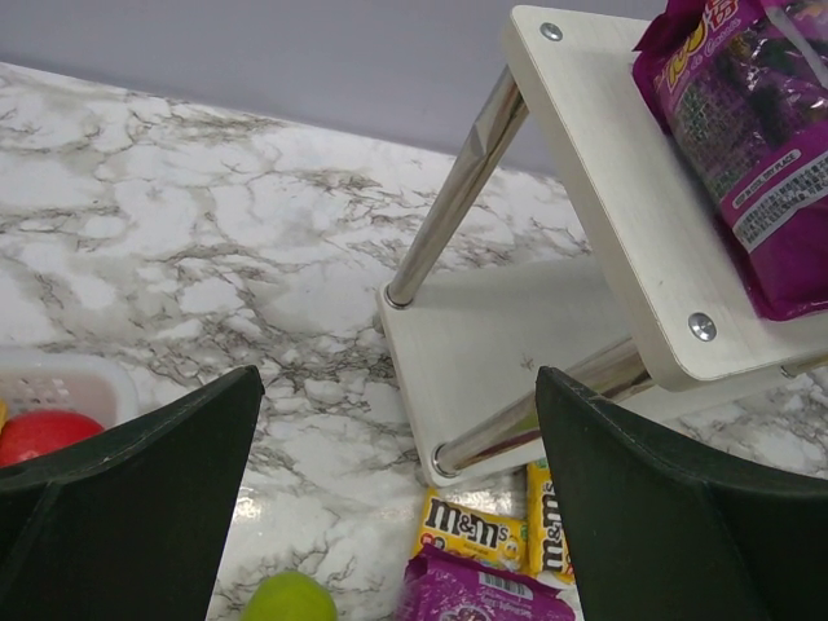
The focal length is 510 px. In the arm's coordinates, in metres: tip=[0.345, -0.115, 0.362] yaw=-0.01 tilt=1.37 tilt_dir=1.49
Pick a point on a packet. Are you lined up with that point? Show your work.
Packet: at (493, 540)
Spot straight below the gripper: (287, 514)
Offset right in the picture: about 0.186 m
Offset up in the picture: about -0.019 m
Picture right, in the arm's axes = (cos(yaw), sin(yaw)) = (cos(-0.01), sin(-0.01)) = (1.000, -0.010)
Picture up, in the arm's axes = (-sin(yaw), cos(yaw)) = (0.010, 1.000)
Move = offset right * picture right + offset up * picture up = 0.186 * (1.000, -0.010) + (-0.019) * (0.010, 1.000) = (0.186, -0.021) m
Target = tip + move = (0.345, -0.115) + (0.186, -0.021) = (0.531, -0.136) m
Length of the move = sqrt(0.186^2 + (-0.021)^2) = 0.187 m
Lined up (within 0.02 m)? 0.187 >= 0.02, so no
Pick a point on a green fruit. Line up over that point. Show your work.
Green fruit: at (289, 595)
Spot straight below the gripper: (287, 514)
Offset right in the picture: about 0.004 m
Offset up in the picture: about -0.062 m
Picture right, in the arm's axes = (cos(yaw), sin(yaw)) = (cos(-0.01), sin(-0.01)) = (1.000, -0.010)
Picture up, in the arm's axes = (-sin(yaw), cos(yaw)) = (0.010, 1.000)
Move = offset right * picture right + offset up * picture up = 0.004 * (1.000, -0.010) + (-0.062) * (0.010, 1.000) = (0.003, -0.062) m
Target = tip + move = (0.345, -0.115) + (0.003, -0.062) = (0.348, -0.177) m
Length of the move = sqrt(0.003^2 + (-0.062)^2) = 0.062 m
Already lined up (within 0.02 m)? 0.062 >= 0.02, so no
